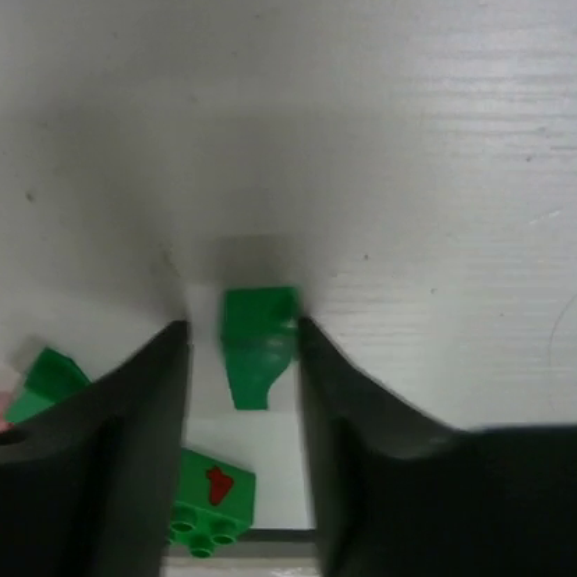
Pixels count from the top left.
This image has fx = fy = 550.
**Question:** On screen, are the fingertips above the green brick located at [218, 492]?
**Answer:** Yes.

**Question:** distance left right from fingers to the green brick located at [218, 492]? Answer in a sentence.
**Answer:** Relative to the jaws, the side-to-side position of the green brick located at [218, 492] is 1 centimetre left.

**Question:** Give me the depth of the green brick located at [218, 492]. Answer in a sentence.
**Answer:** The image puts the green brick located at [218, 492] at a depth of 19 centimetres.

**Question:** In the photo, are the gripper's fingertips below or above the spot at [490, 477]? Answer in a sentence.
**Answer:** The gripper's fingertips appear above the spot at [490, 477] in the photo.

